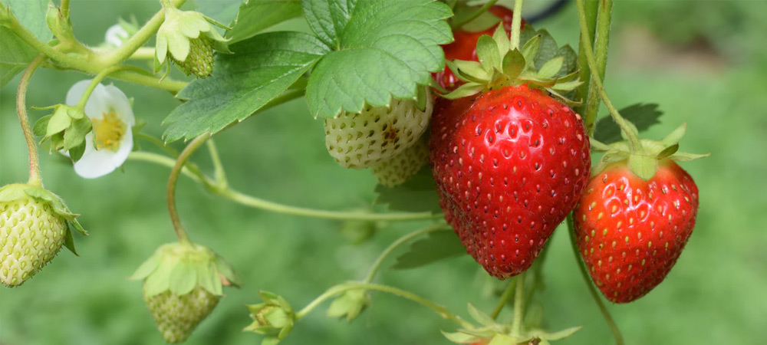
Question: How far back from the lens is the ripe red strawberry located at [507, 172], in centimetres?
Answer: about 24.2 centimetres

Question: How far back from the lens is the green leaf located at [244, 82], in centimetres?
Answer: about 24.9 centimetres

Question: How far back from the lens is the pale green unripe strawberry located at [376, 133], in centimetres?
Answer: about 25.1 centimetres

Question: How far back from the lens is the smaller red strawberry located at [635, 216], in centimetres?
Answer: about 25.4 centimetres

